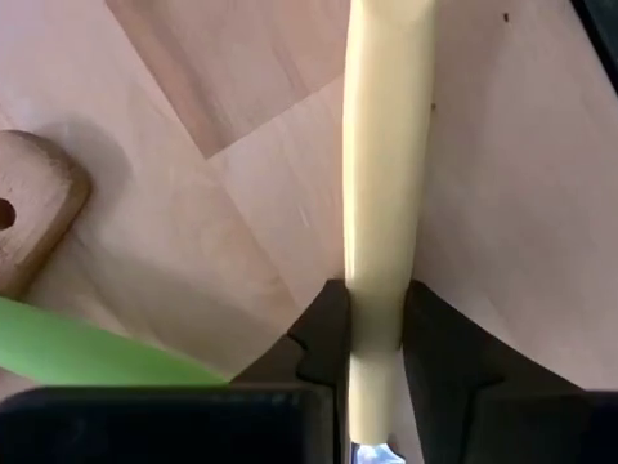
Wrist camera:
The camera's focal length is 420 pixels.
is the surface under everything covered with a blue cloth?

no, it's bare and looks like wood

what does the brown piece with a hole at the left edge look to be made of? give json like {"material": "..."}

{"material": "wood"}

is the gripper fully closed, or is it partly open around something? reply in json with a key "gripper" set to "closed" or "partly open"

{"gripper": "partly open"}

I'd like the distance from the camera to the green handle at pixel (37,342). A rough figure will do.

Around 100 mm.

